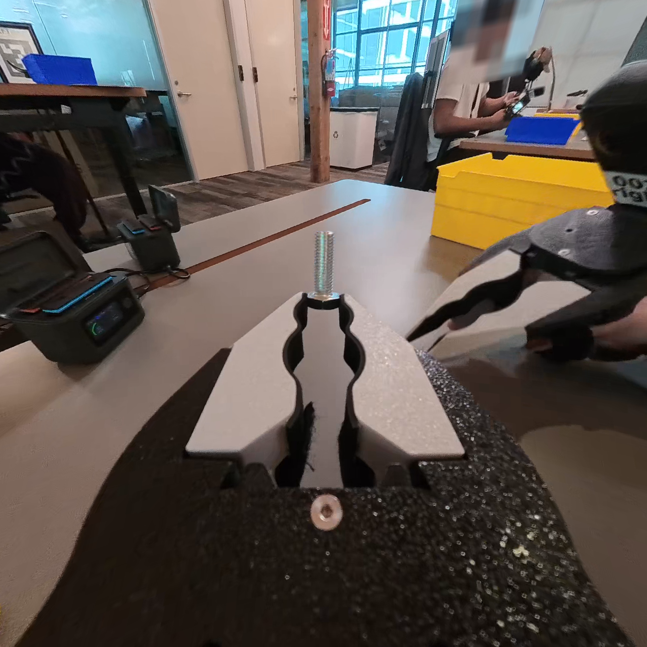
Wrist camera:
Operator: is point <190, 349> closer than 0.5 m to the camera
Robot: yes
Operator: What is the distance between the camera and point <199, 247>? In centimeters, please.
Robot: 42.2 cm
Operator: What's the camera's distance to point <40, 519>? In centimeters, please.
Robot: 14.6 cm
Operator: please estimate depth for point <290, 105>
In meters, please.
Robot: 4.314 m
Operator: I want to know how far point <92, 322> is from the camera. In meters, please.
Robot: 0.223 m
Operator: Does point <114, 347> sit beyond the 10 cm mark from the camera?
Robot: yes
